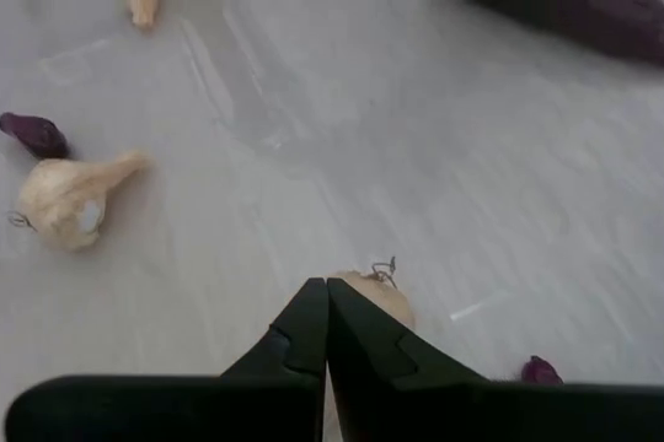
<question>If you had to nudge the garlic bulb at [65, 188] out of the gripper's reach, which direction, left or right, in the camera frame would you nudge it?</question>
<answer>left</answer>
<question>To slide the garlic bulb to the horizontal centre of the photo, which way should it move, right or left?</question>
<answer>right</answer>
